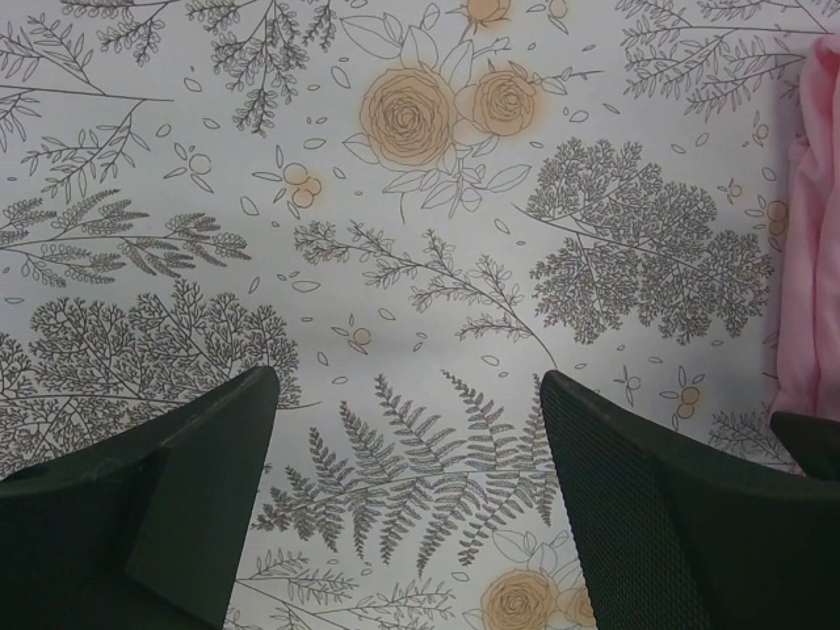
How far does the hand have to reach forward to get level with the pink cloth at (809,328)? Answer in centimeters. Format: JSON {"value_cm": 7.0}
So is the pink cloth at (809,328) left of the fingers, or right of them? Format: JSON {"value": "right"}
